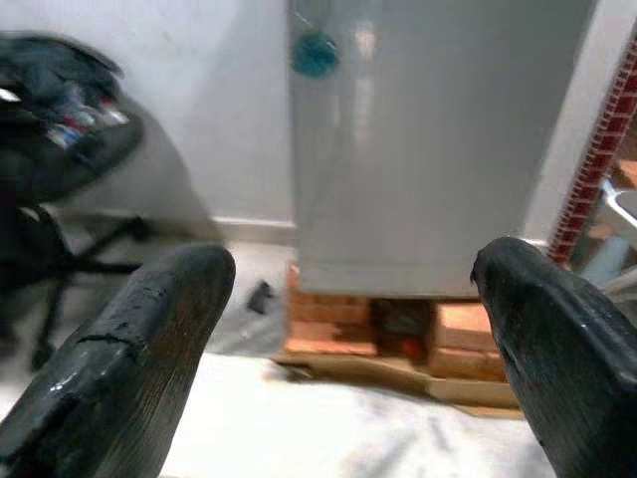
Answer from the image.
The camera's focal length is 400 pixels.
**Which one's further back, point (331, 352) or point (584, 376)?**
point (331, 352)

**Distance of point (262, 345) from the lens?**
103.5 centimetres

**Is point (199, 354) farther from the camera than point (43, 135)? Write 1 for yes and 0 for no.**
0

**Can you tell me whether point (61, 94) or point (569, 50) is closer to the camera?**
point (569, 50)

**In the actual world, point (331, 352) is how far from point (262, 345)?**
20.8 centimetres

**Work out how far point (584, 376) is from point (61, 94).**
113.0 centimetres

